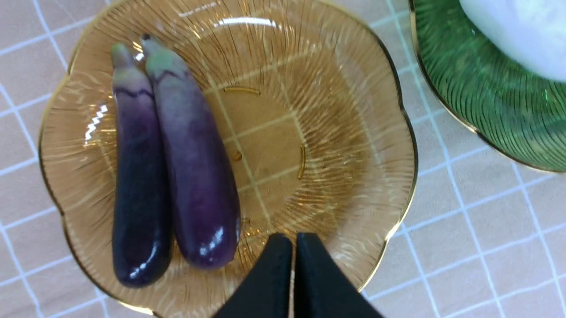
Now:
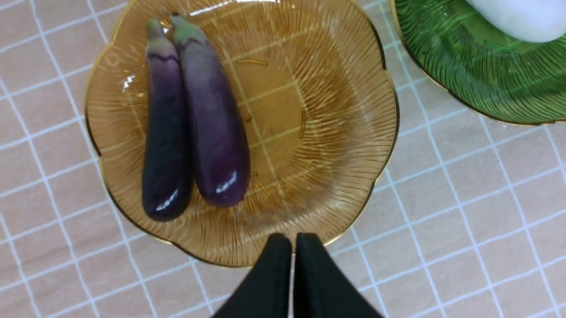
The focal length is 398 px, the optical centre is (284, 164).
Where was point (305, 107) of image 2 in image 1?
[304, 144]
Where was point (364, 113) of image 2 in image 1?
[374, 153]
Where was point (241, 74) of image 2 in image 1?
[229, 105]
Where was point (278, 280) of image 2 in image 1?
on the gripper
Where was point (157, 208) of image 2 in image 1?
[131, 274]
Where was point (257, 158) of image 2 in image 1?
[249, 203]
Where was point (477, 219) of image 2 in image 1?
[501, 270]
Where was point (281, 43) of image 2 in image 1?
[276, 67]
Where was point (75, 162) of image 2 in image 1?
[37, 209]
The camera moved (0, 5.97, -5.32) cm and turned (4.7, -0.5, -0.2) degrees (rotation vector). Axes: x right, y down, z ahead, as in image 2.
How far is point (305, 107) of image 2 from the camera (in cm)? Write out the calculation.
In image 1: (304, 144)
Lens distortion: small
Without the rotation = (304, 144) rotated by (-4.7, 0.5, 0.2) degrees = (307, 177)
Disparity in y = 177 - 107 = 70 px
Pixels from centre = 177 - 164 = 13 px
Depth = (focal length · move down - pixels from centre · move ahead) / disparity = (398 · 5.97 - 13 · (-5.32)) / 70 = (2376.06 - (-69.16)) / 70 = 2445.22 / 70 = 34.9 cm
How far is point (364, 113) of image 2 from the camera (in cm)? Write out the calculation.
In image 1: (374, 153)
Lens distortion: small
Without the rotation = (374, 153) rotated by (-4.7, 0.5, 0.2) degrees = (378, 186)
Disparity in y = 186 - 113 = 73 px
Pixels from centre = 186 - 164 = 22 px
Depth = (focal length · move down - pixels from centre · move ahead) / disparity = (398 · 5.97 - 22 · (-5.32)) / 73 = (2376.06 - (-117.04)) / 73 = 2493.1 / 73 = 34.2 cm
